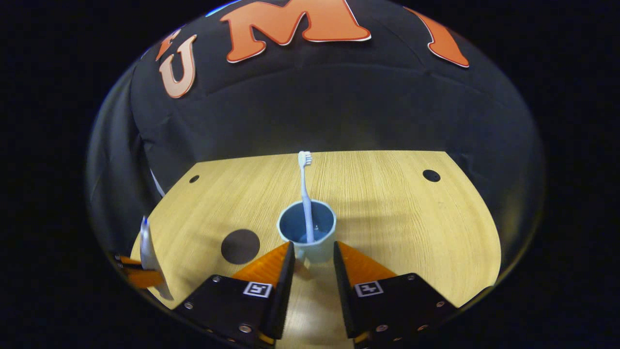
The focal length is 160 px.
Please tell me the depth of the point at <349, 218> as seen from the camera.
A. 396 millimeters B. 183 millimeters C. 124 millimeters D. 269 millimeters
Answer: D.
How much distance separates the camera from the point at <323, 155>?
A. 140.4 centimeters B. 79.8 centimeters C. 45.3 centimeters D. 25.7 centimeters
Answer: C.
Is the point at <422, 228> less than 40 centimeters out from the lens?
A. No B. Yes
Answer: B.
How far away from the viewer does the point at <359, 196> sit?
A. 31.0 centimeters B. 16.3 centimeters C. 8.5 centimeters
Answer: A.
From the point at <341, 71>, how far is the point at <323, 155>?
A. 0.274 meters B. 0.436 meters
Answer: A.
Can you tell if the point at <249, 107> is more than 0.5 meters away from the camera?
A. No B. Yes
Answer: A.
